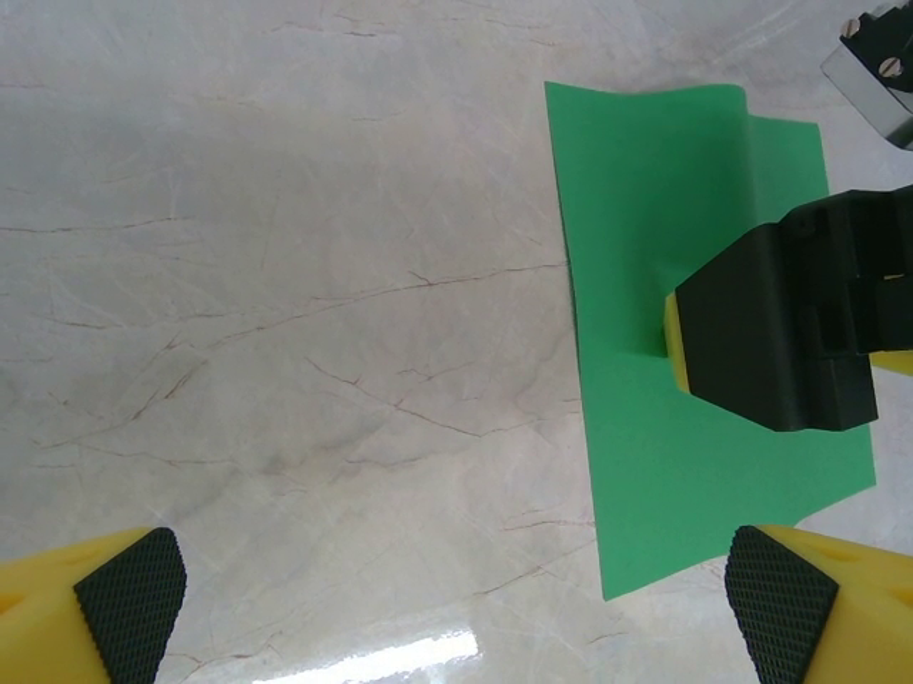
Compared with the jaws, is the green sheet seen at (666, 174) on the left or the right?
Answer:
Confirmed: right.
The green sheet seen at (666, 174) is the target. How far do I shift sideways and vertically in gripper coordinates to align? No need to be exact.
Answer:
Go 0.09 m to the right and 0.03 m up.
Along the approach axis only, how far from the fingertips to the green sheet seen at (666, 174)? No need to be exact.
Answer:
0.17 m ahead.
